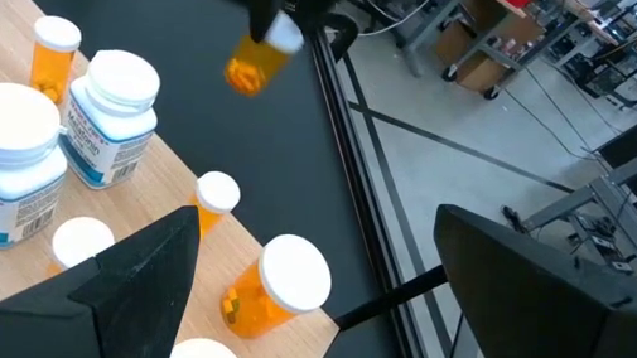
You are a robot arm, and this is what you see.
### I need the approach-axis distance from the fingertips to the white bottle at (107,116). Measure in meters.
Around 0.13 meters forward.

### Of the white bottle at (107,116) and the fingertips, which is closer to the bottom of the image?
The fingertips are closer to the bottom edge than the white bottle at (107,116).

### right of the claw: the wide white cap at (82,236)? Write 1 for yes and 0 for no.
0

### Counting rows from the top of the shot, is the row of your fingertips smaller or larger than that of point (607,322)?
The row number is smaller for the fingertips.

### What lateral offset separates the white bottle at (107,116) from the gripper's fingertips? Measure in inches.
Should be 4 inches to the left.

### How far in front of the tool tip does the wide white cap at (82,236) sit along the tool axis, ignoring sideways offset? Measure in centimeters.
It's 6 centimeters.

